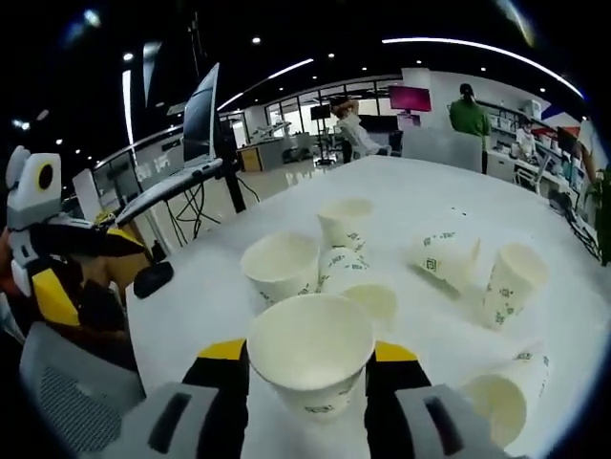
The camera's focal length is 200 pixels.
### How far off is the dark mouse at x=153, y=277 from whoever took this picture?
289 millimeters.

### Assess if the spot at pixel x=368, y=288 is at a larger distance from the camera than the standing cup at x=282, y=266.
No.

### Please tell me the depth of the spot at pixel x=248, y=95 as seen from the camera.
4758 millimeters.

### Camera-wise, the spot at pixel x=421, y=216 or the spot at pixel x=423, y=245, which is closer?
The spot at pixel x=423, y=245.

### please estimate depth for the spot at pixel x=157, y=196
305 millimeters.

